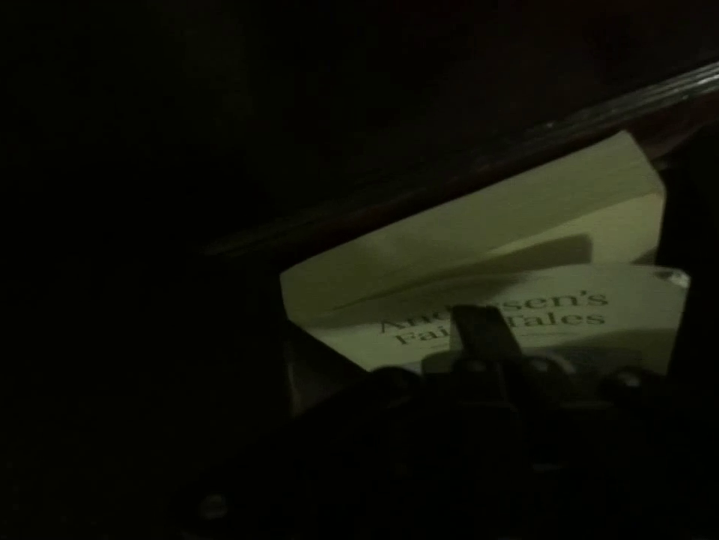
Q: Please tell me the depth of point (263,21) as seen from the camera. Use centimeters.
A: 12.4 centimeters.
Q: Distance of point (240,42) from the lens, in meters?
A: 0.128 meters.
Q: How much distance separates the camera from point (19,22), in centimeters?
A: 11.5 centimeters.
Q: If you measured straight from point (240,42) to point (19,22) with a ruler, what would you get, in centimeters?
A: 4.3 centimeters.
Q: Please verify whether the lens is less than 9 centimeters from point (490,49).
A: Nope.
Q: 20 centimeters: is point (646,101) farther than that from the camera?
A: Nope.
